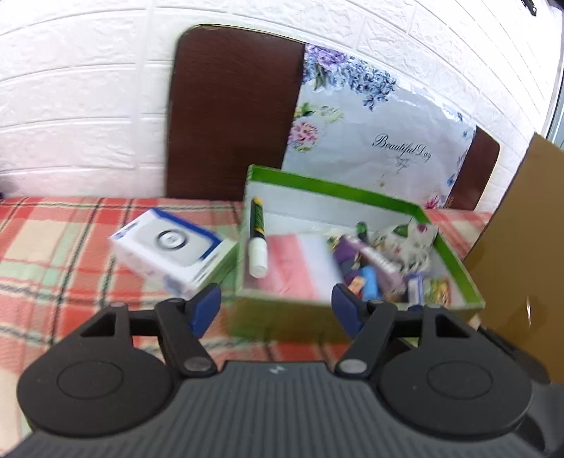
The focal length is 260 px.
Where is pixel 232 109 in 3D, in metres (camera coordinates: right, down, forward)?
(-0.055, -0.152, 0.314)

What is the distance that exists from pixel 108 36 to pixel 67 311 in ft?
1.038

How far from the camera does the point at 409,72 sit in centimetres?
35.9

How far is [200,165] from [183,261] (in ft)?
0.565

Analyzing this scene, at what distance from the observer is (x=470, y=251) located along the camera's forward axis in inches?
12.89

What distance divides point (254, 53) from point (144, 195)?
0.844 feet

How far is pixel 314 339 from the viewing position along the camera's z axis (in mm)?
215

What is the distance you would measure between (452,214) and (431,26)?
0.453m

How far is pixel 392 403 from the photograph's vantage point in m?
0.044

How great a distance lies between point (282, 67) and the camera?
0.966 feet

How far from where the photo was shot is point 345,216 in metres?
0.377

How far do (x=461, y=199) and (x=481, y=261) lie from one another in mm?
382

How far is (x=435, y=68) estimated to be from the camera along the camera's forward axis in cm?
36.2

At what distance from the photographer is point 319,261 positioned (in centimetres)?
26.7

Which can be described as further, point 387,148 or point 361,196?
point 387,148

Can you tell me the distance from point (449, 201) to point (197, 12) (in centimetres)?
68.2

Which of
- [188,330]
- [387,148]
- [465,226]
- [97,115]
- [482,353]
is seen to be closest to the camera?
[482,353]

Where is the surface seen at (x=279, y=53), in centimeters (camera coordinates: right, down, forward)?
(0.6, -22.1, 28.3)

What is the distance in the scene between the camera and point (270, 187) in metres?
0.346

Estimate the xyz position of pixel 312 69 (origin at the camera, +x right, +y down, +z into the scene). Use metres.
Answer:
(0.050, -0.209, 0.303)

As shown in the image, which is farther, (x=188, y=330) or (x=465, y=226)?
(x=465, y=226)

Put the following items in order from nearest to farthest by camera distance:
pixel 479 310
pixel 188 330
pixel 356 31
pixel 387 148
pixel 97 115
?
pixel 188 330 < pixel 479 310 < pixel 97 115 < pixel 356 31 < pixel 387 148
